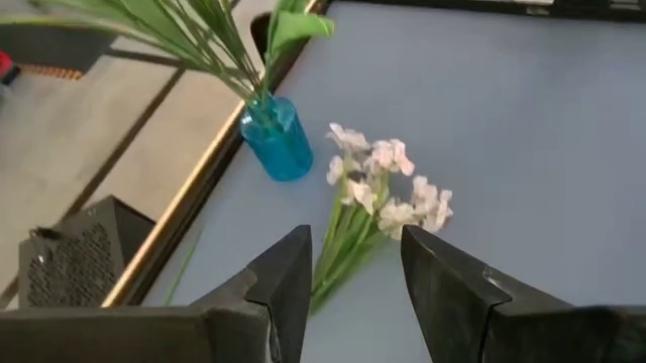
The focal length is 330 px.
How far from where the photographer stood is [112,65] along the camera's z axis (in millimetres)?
2139

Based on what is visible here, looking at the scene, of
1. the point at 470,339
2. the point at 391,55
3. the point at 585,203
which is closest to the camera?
the point at 470,339

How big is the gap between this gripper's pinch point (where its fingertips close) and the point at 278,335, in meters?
0.051

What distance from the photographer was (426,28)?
0.495 meters

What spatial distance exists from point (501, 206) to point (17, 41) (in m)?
3.607

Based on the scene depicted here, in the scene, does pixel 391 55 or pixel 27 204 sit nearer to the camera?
pixel 391 55

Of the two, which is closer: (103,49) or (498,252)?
(498,252)

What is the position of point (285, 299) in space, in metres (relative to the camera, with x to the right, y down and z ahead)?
(-0.009, 0.024, 0.068)

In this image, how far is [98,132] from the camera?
1825 millimetres

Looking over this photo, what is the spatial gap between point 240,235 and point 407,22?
409mm

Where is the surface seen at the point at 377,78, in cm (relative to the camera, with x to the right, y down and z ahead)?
(7.2, -15.2, 46.3)

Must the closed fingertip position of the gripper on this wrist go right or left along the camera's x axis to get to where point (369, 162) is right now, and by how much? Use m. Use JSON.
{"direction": "right", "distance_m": 0.036}

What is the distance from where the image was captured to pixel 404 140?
0.400 metres

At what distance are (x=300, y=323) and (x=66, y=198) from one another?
2012 mm

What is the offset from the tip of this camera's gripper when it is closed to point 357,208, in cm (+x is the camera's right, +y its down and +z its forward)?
(2.2, 0.5, 22.4)

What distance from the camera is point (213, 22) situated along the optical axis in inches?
9.70

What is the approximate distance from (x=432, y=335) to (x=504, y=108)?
1.271 ft

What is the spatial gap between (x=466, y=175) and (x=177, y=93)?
6.151 feet

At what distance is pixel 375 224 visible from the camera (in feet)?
1.104

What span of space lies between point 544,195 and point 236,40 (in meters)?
0.328

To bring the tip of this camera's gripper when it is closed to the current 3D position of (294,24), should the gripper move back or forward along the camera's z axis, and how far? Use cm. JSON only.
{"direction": "forward", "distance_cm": 13.4}

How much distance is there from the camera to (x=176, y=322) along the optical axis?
35mm

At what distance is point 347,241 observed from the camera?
328 millimetres

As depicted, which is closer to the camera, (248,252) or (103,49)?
(248,252)

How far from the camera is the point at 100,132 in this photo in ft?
5.973

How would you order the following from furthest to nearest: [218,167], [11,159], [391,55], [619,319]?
1. [11,159]
2. [391,55]
3. [218,167]
4. [619,319]

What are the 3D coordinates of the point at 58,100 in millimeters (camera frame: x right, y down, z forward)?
(-1709, -540, 2059)
